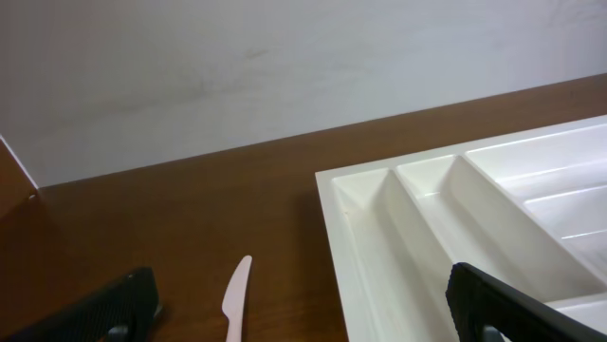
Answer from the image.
Question: In the camera image, which side of the knife @ (x=232, y=307), left or right, is the one farther from the gripper?
Answer: Left.

Question: As seen from the camera, a string stretched from the knife @ (x=232, y=307) to the gripper would run in which direction, right or left?
Answer: Right.

